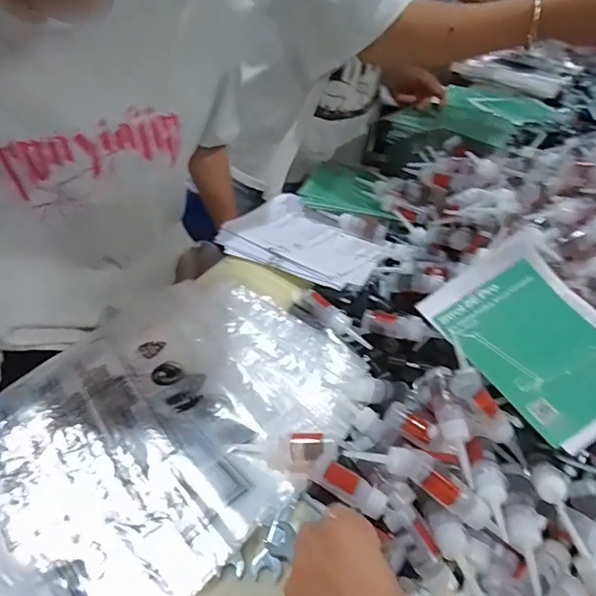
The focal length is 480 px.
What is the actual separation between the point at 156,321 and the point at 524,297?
1.386 ft

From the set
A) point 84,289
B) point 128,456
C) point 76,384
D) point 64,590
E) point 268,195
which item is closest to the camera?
point 64,590

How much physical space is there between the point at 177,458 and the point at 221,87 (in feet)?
1.663

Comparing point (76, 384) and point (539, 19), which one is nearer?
point (76, 384)

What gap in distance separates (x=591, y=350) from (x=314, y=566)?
1.123 feet

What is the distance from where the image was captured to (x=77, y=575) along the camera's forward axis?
1.276ft

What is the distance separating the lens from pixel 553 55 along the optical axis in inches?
54.70

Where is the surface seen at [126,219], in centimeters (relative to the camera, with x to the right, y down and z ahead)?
(-23.8, -10.9, 66.3)

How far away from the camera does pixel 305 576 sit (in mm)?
335

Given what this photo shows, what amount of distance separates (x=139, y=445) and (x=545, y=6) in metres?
0.662

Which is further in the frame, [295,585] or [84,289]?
[84,289]

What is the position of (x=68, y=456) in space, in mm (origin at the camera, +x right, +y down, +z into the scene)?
(-216, 150, 452)

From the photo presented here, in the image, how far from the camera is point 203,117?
0.684m

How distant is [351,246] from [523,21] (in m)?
0.347

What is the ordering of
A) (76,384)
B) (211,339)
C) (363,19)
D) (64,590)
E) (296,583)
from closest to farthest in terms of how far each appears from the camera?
(296,583), (64,590), (76,384), (211,339), (363,19)

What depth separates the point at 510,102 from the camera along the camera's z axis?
1194mm

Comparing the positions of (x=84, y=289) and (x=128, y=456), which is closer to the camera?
(x=128, y=456)

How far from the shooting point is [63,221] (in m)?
0.617

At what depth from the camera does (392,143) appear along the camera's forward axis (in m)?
0.823

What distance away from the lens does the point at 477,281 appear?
54.3 cm

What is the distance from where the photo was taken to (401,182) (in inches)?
29.68

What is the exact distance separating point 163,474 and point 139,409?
7.8 cm

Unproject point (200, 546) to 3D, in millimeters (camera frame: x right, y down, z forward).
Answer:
(-83, 212, 408)
